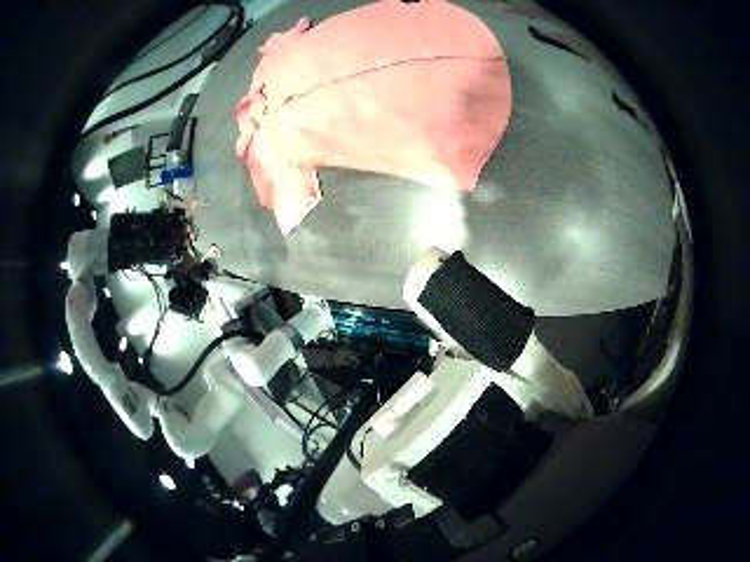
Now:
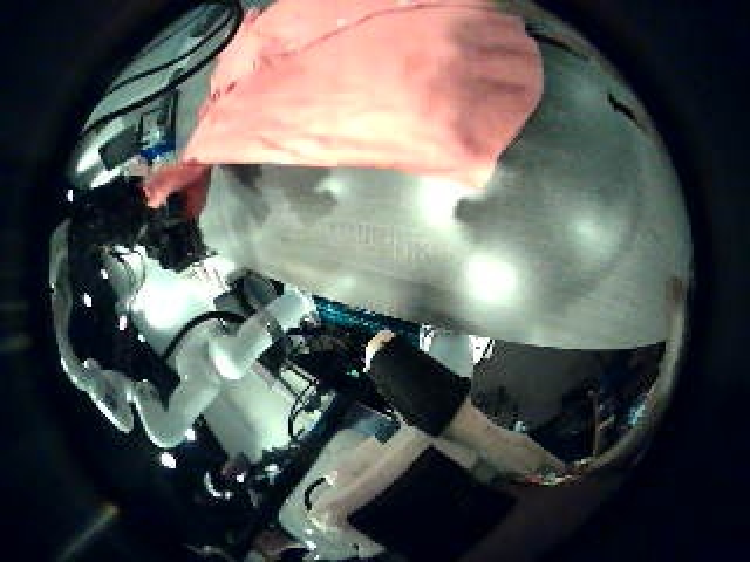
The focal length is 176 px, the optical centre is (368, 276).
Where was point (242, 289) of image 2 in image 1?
[249, 318]
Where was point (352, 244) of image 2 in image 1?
[368, 249]
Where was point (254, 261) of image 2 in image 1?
[273, 277]
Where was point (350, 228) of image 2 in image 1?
[366, 236]
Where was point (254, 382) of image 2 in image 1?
[256, 417]
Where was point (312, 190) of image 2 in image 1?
[335, 210]
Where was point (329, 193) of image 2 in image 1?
[349, 211]
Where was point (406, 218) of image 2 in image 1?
[408, 224]
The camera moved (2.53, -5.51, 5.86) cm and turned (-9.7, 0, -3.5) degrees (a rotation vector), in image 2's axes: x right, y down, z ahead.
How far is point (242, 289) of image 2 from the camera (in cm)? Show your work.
In image 1: (249, 318)
Lens distortion: too large to triangulate
Depth ≈ 145.1 cm
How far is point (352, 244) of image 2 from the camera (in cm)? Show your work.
In image 1: (368, 249)
Lens distortion: small
With the camera's turn undone = (368, 249) rotated by (9.7, 0, 3.5) degrees = (371, 217)
Shift in y = 217 - 244 = -27 px
Pixels from centre = 217 - 276 = -59 px
Depth = (focal length × move down - pixels from centre × move ahead) / shift = (176 × (-5.51) - (-59) × 5.86) / (-27) = (-969.76 - (-345.74)) / (-27) = -624.02 / (-27) = 23.1 cm
